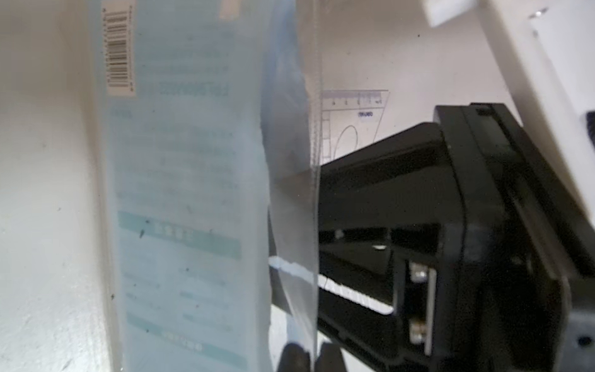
Depth of the point at (62, 4) from the viewer?
=> It's 0.155 m away.
what depth is the barcode @ (120, 52) at
=> Around 0.142 m.
Which is farther away in this picture, the point at (590, 198) or the point at (298, 339)?
=> The point at (298, 339) lies farther out.
By what amount is the point at (41, 362) deeper than the point at (473, 346)?
=> Approximately 0.044 m.
